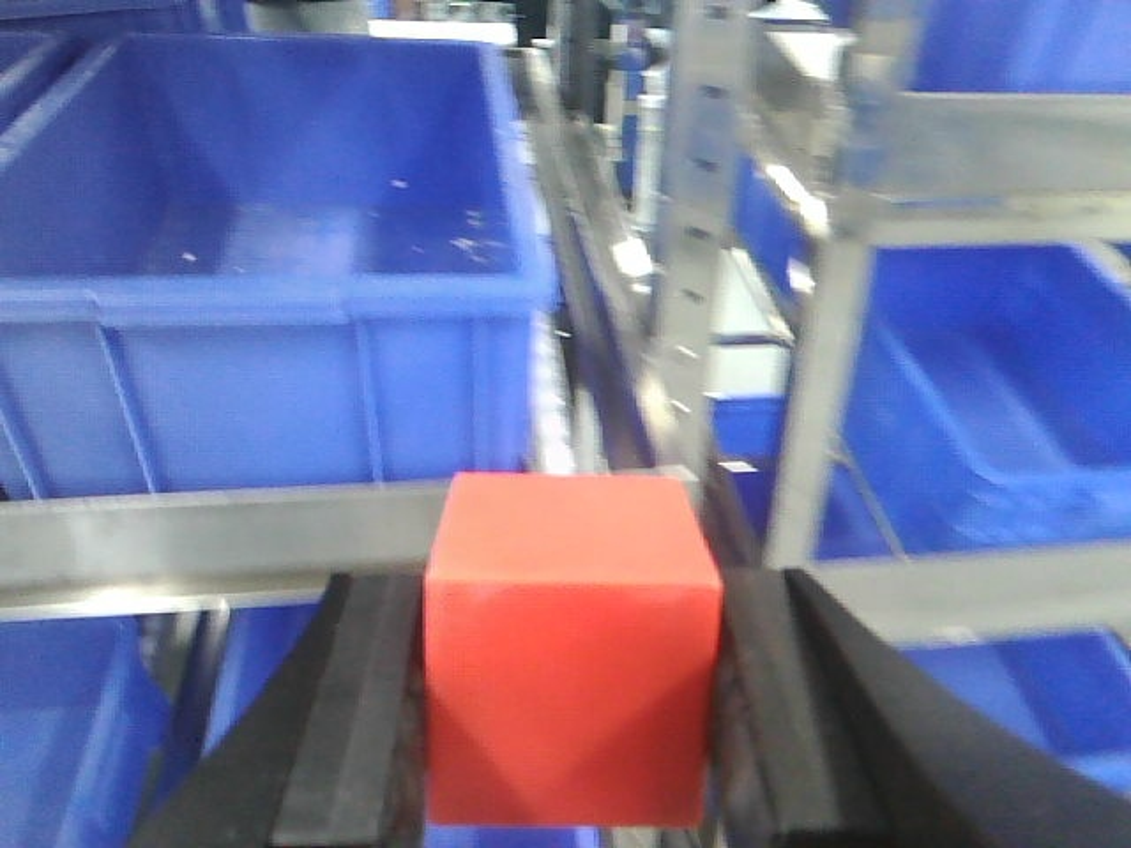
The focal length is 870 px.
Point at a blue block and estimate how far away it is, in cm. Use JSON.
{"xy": [986, 433], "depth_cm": 100.3}
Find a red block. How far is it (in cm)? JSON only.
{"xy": [575, 590], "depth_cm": 9.6}
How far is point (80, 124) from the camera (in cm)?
68.2
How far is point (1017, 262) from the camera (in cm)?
105.1
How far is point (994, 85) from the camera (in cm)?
55.6
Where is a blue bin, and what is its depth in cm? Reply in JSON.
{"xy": [276, 318], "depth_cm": 46.6}
